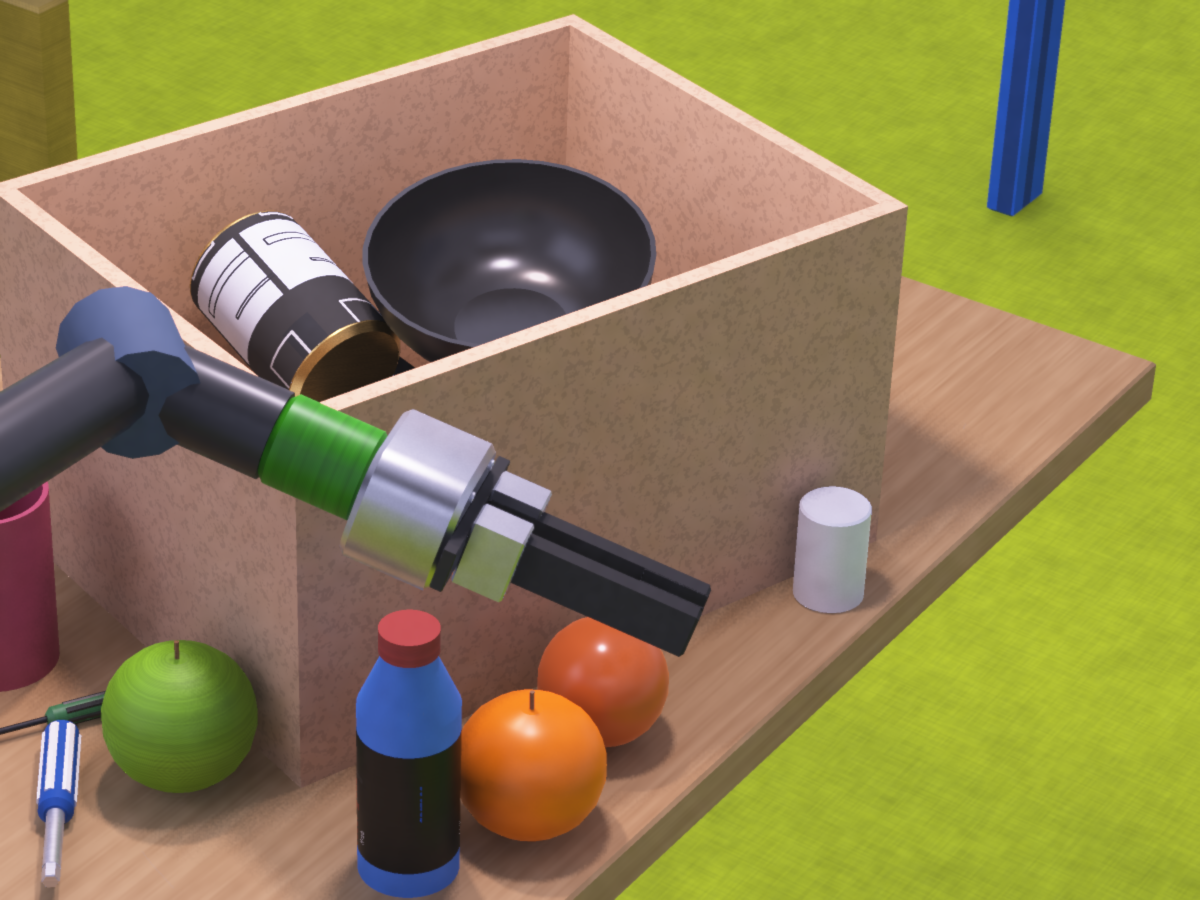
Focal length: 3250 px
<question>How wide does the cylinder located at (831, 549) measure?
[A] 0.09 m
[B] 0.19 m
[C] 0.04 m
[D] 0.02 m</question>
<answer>C</answer>
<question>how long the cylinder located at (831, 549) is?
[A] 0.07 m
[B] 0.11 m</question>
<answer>A</answer>
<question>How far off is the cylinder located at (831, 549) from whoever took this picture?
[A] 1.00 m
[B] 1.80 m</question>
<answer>B</answer>
